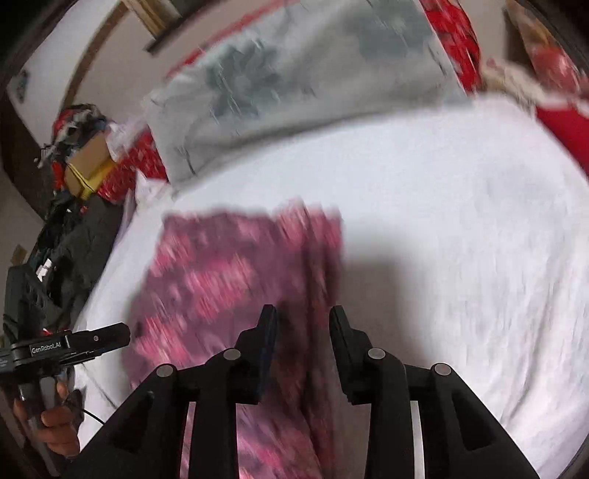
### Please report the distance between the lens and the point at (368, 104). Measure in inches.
10.9 inches

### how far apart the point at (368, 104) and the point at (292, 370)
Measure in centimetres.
34.8 centimetres

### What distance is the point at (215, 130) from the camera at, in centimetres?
34.8 centimetres

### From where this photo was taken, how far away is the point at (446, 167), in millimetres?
193 millimetres

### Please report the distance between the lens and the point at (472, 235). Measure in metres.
0.147 metres

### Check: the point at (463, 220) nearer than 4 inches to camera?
no

